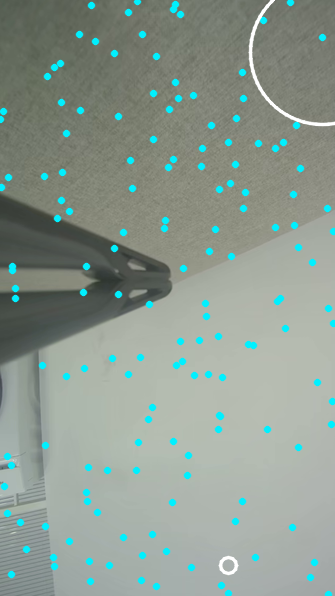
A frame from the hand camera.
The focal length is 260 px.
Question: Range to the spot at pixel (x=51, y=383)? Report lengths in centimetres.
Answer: 117.6 centimeters

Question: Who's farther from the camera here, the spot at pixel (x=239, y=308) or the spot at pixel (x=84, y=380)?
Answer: the spot at pixel (x=84, y=380)

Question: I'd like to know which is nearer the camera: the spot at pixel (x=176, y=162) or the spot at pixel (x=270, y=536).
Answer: the spot at pixel (x=176, y=162)

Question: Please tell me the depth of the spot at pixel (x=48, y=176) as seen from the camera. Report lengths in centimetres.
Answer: 20.1 centimeters

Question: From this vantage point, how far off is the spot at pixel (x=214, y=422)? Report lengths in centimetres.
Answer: 66.5 centimeters

